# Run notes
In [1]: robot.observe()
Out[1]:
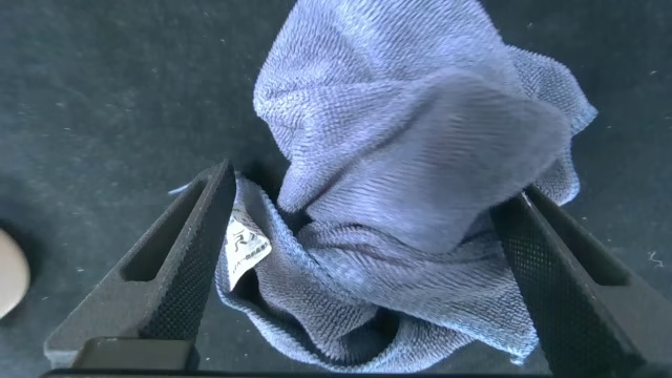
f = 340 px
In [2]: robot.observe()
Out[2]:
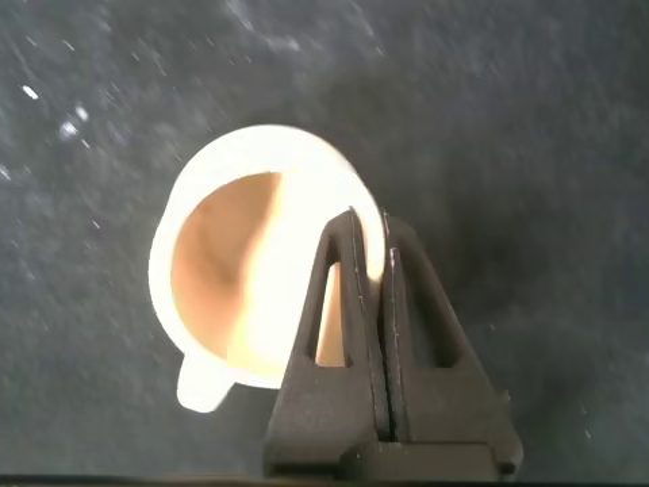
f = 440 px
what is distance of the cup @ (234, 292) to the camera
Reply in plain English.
The cup @ (234, 292) sits about 5.1 inches away.
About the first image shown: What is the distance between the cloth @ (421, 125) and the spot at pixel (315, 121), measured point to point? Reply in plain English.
Roughly 1.1 inches in a straight line.
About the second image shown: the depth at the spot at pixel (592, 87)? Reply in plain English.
4.5 inches or so.
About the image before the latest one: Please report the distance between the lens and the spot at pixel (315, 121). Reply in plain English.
The camera is 3.6 inches from the spot at pixel (315, 121).
